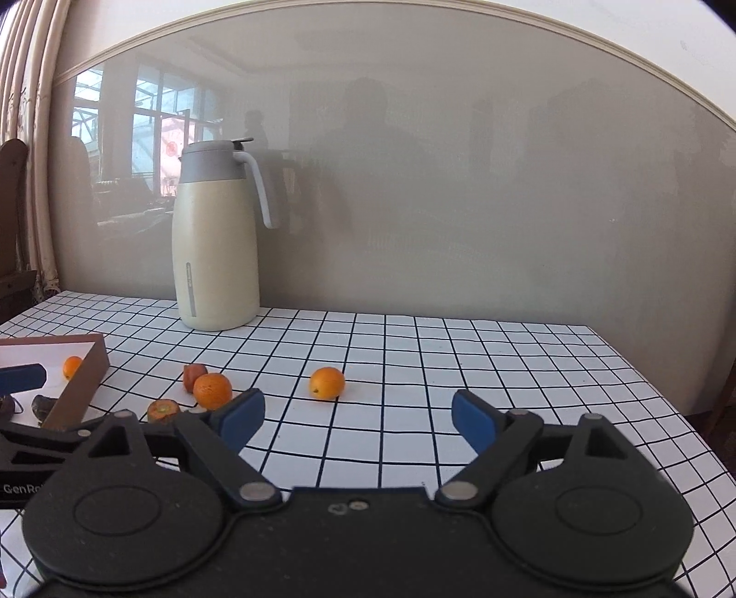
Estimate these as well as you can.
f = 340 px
- Do you know how wide the orange seen at (328, 381) is?
[A] 6 cm [B] 9 cm [C] 3 cm
- C
- For the log: distance between the cream thermos jug seen at (213, 227) and the box seen at (75, 407)?
[A] 29 cm [B] 13 cm [C] 63 cm
- A
